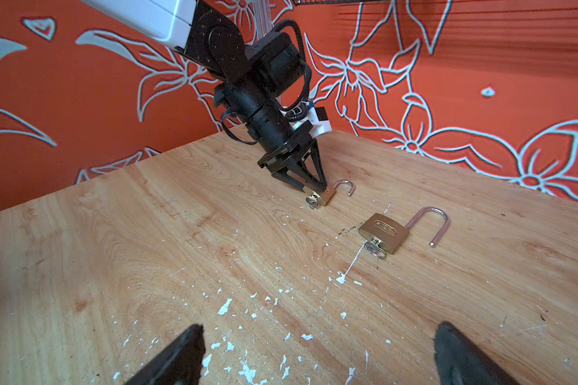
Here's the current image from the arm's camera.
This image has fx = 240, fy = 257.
The straight-line distance between the gripper tips and the brass padlock at (383, 233) is 260 millimeters.
